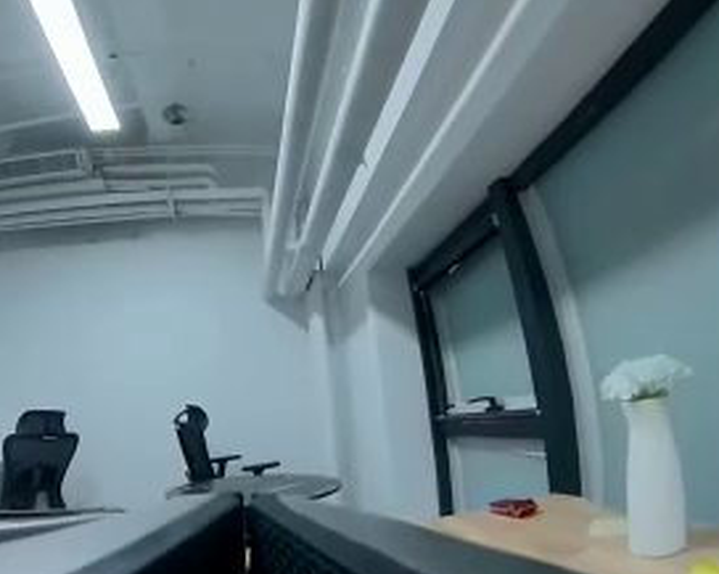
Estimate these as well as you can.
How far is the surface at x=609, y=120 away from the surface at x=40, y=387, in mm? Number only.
3575
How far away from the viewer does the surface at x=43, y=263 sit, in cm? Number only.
264.0
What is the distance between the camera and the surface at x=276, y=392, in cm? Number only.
290.9
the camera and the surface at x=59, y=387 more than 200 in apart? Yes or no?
No.
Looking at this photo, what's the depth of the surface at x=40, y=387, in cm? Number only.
233.0
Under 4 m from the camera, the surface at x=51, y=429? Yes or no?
Yes.
